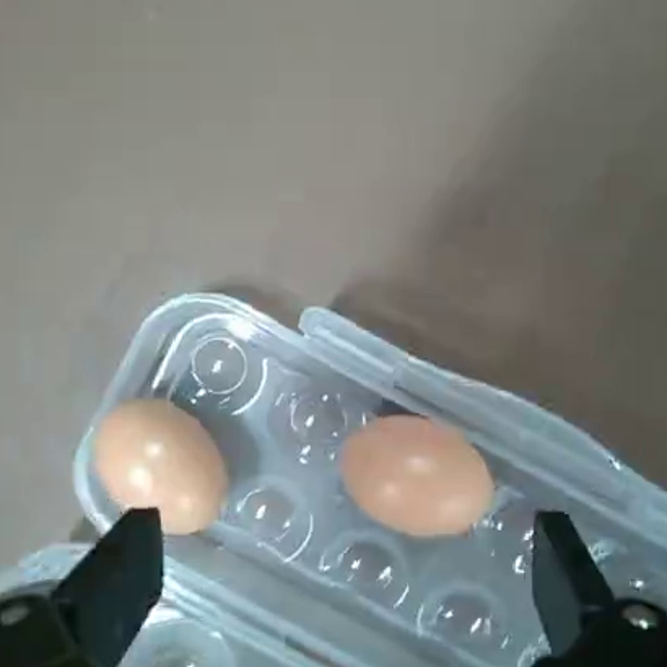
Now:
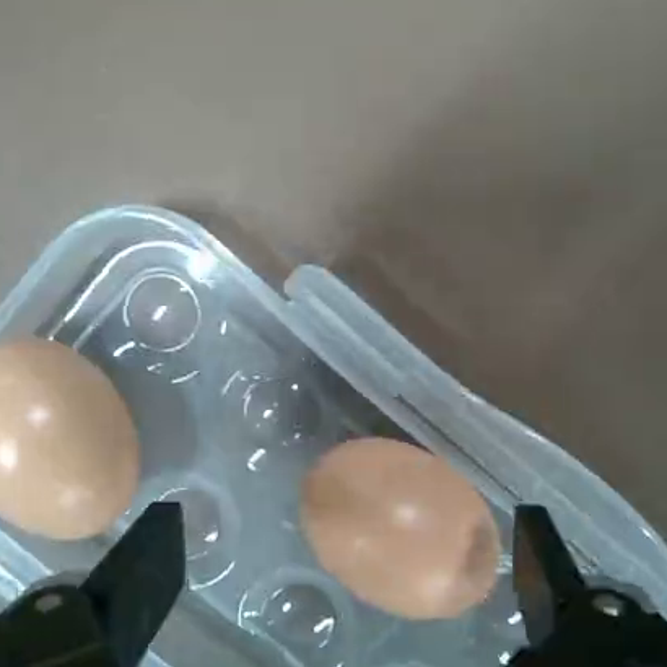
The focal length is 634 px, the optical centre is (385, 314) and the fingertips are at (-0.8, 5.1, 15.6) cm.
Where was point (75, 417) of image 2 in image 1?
[178, 447]
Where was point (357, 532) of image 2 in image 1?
[385, 485]
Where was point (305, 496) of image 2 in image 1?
[346, 473]
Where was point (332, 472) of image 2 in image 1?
[360, 447]
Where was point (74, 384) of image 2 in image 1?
[173, 425]
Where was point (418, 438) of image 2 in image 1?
[417, 411]
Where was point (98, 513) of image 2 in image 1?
[203, 512]
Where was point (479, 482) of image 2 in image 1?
[467, 433]
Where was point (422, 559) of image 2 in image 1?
[435, 491]
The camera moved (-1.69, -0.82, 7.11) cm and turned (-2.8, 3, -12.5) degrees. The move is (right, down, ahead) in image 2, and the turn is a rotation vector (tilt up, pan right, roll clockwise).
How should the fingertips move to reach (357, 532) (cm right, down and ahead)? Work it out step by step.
Same point in image 1: (385, 485)
Lens distortion: small
Corrected for the turn = (385, 485) rotated by (2.8, -3, 12.5) degrees = (319, 445)
Parallax in y = 445 − 532 = -87 px
Pixels from centre = 445 − 314 = 131 px
Depth = (focal length × move down − pixels from centre × move ahead) ÷ parallax = (634 × (-0.82) − 131 × 7.11) ÷ (-87) = (-519.88 − 931.41) ÷ (-87) = -1451.29 ÷ (-87) = 16.7 cm
Right of the camera = (x − centre x) × depth ÷ focal length = (357 − 385) × 16.7 ÷ 634 = -0.7 cm
Down from the camera = (y − centre y) × depth ÷ focal length = (532 − 314) × 16.7 ÷ 634 = 5.7 cm
Offset = (right, down, depth) − fingertips = (-0.7, 5.7, 16.7) − (-0.8, 5.1, 15.6) = (0.1, 0.6, 1.1) cm
Between the fingers? maybe
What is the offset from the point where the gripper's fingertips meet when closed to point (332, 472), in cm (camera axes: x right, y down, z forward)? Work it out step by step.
Same point in image 1: (360, 447)
Lens distortion: small
Corrected for the turn = (360, 447) rotated by (2.8, -3, 12.5) degrees = (302, 404)
Parallax in y = 404 − 472 = -68 px
Pixels from centre = 404 − 314 = 90 px
Depth = (focal length × move down − pixels from centre × move ahead) ÷ parallax = (634 × (-0.82) − 90 × 7.11) ÷ (-68) = (-519.88 − 639.9) ÷ (-68) = -1159.78 ÷ (-68) = 17.1 cm
Right of the camera = (x − centre x) × depth ÷ focal length = (332 − 385) × 17.1 ÷ 634 = -1.4 cm
Down from the camera = (y − centre y) × depth ÷ focal length = (472 − 314) × 17.1 ÷ 634 = 4.3 cm
Offset = (right, down, depth) − fingertips = (-1.4, 4.3, 17.1) − (-0.8, 5.1, 15.6) = (-0.6, -0.8, 1.5) cm
Between the fingers? no
